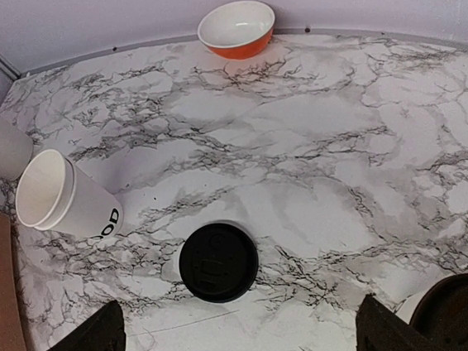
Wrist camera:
Prompt: If you cropped inward from the right edge of this photo, which would be cut off first, the black lid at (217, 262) or the marble?
Response: the marble

Prompt: Mirror this picture across its vertical midline: is the marble now right or left of centre?
Response: left

Prompt: Facing the lens head-on, would the cup be off to your right or left?
Response: right

Prompt: If someone pokes the right side of the black lid from the camera's perspective, does it slide closer or farther with respect to the cup?
Response: closer

